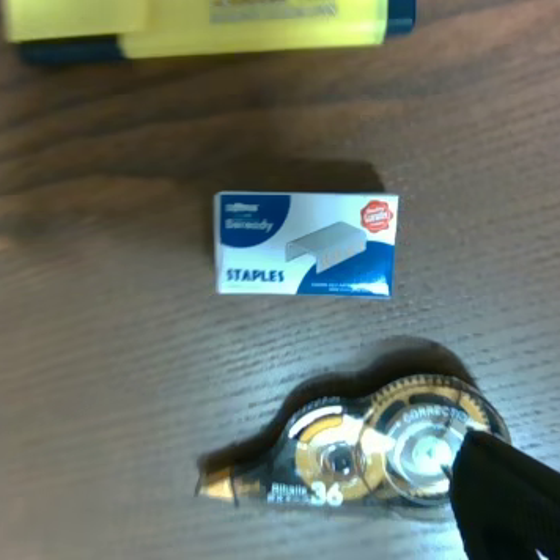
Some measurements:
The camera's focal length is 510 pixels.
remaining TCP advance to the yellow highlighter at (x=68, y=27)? roughly 9.0 centimeters
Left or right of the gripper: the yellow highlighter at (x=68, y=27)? left
